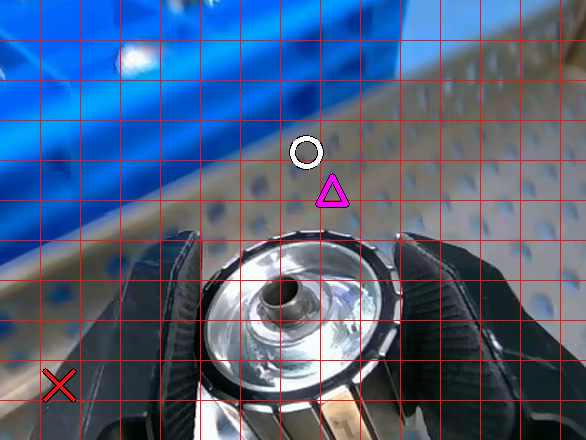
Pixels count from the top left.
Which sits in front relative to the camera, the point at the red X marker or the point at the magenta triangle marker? point at the red X marker
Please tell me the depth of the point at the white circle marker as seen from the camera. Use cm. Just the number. 16.0
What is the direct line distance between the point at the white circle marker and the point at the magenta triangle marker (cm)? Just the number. 2.5
